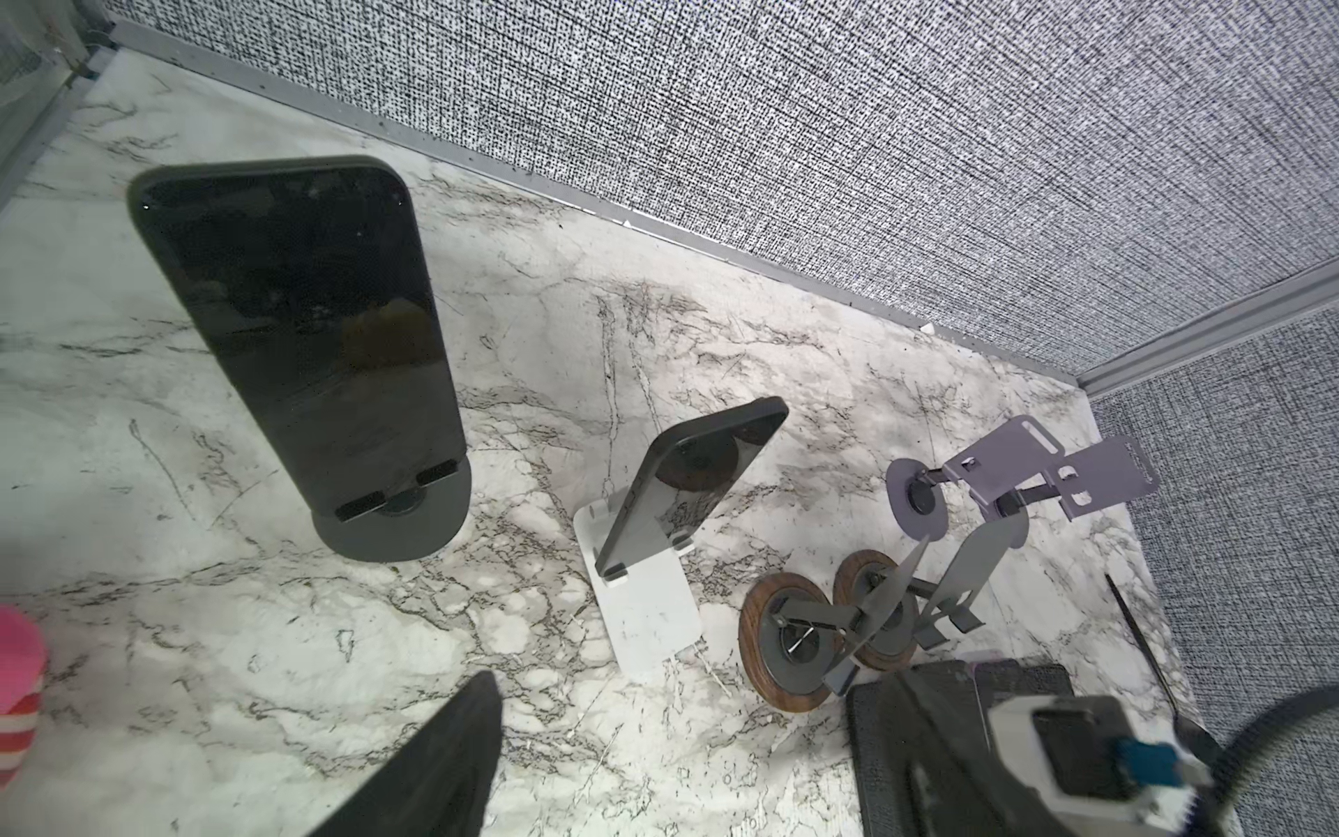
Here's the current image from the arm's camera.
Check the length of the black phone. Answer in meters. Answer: Maybe 0.148 metres.
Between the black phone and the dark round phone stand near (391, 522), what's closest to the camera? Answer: Closer: the black phone
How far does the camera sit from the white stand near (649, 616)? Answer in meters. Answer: Estimated at 0.321 metres.
